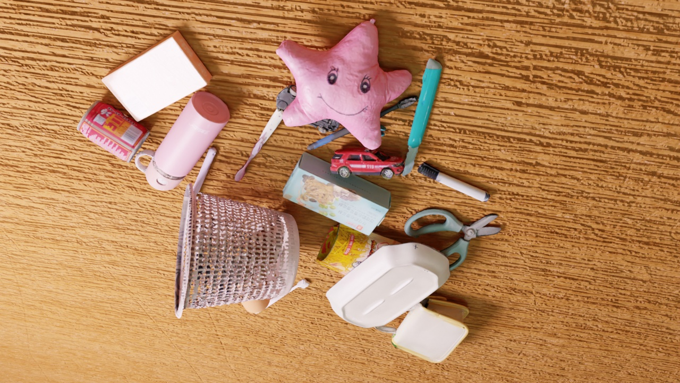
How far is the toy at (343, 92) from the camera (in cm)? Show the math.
Edge pixels: (293, 77), (412, 77)
Real size ~ 16.7 cm
Size in pixels = 412 - 293 = 119 px
Focal length ~ 490 px
Depth = focal length * real size / size in pixels = 490 * 16.7 / 119 = 68.8 cm
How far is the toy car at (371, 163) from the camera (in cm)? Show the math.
Edge pixels: (331, 162), (404, 164)
Real size ~ 11.8 cm
Size in pixels = sqrt((404 - 331)**2 + (164 - 162)**2) = 73 px
Depth = focal length * real size / size in pixels = 490 * 11.8 / 73 = 79.2 cm
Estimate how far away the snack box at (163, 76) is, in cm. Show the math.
Edge pixels: (118, 101), (196, 54)
Real size ~ 14.1 cm
Size in pixels = sqrt((196 - 118)**2 + (101 - 54)**2) = 91 px
Depth = focal length * real size / size in pixels = 490 * 14.1 / 91 = 75.9 cm
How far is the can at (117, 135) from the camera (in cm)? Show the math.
Edge pixels: (85, 113), (140, 148)
Real size ~ 10.7 cm
Size in pixels = sqrt((140 - 85)**2 + (148 - 113)**2) = 65 px
Depth = focal length * real size / size in pixels = 490 * 10.7 / 65 = 80.7 cm
